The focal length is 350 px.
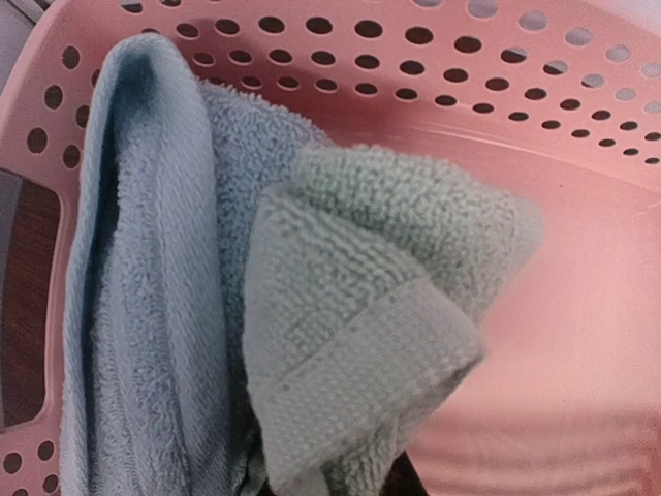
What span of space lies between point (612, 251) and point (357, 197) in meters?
0.137

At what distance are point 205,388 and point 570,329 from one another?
0.462 feet

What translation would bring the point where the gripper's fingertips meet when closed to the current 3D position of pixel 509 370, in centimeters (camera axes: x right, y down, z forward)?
(6.8, -0.7, 3.2)

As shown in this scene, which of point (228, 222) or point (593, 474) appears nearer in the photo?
point (228, 222)

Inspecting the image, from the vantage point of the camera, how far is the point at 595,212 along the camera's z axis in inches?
5.07

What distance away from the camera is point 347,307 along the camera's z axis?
6.4 cm

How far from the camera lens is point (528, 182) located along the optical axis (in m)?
0.131

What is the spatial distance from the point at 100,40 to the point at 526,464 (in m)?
0.241

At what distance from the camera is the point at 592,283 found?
126mm

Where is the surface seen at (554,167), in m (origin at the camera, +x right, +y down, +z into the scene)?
(0.096, -0.040, 0.131)

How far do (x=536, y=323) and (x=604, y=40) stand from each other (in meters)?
0.108

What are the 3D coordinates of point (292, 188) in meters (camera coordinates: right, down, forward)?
(-0.010, -0.015, 0.072)

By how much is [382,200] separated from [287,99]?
0.087 meters

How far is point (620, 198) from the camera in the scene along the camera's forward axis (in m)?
0.128

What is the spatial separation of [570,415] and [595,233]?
0.273ft

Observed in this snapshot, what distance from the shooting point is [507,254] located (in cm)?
6.9

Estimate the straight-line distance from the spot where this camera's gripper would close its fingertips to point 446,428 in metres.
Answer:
0.055

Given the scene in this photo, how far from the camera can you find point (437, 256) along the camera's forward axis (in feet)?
0.216

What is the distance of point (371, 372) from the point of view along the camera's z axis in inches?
2.36

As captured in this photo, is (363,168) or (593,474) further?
(593,474)

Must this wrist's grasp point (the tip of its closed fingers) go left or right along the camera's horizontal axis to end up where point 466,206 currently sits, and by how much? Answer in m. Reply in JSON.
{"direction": "right", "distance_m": 0.024}

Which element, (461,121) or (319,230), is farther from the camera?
(461,121)

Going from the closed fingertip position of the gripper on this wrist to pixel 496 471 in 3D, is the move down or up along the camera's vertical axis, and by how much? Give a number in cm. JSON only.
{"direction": "down", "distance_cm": 3.9}

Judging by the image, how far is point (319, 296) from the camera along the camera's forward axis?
2.58 inches

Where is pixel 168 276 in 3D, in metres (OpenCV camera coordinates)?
(-0.038, 0.004, 0.070)
